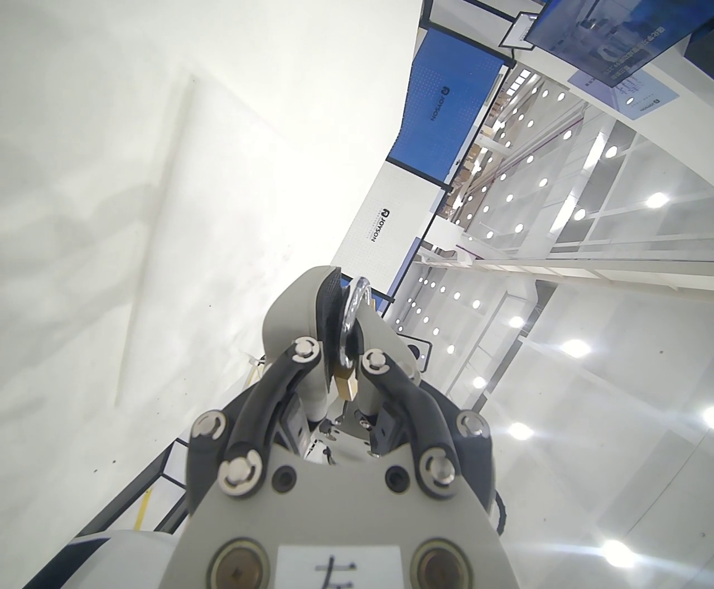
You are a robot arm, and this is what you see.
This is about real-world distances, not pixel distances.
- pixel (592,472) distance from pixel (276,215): 24.9 ft
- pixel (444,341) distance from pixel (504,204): 21.2 ft
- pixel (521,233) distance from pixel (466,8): 29.5 ft
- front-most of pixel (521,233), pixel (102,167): pixel (102,167)
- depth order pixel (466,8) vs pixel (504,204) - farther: pixel (504,204)
